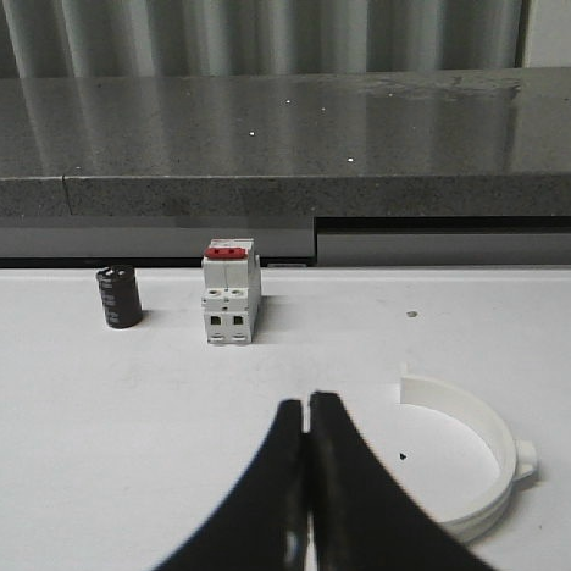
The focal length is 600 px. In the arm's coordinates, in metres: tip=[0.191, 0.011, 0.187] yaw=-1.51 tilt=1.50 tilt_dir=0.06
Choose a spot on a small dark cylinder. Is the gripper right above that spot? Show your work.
Small dark cylinder: at (118, 292)
Spot straight below the gripper: below the image
Error right in the image ≈ -0.158 m
Error up in the image ≈ 0.344 m
Image right, in the arm's axes = (cos(yaw), sin(yaw)) = (cos(-1.51), sin(-1.51)) = (0.061, -0.998)
Image up, in the arm's axes = (-sin(yaw), cos(yaw)) = (0.998, 0.061)
Move = error right × image right + error up × image up = -0.158 × (0.061, -0.998) + 0.344 × (0.998, 0.061) = (0.334, 0.179) m
Target = tip + move = (0.191, 0.011) + (0.334, 0.179) = (0.525, 0.190) m
Length of the move = √(0.334² + 0.179²) = 0.379 m
Lined up (within 0.02 m)? 0.379 ≥ 0.02, so no
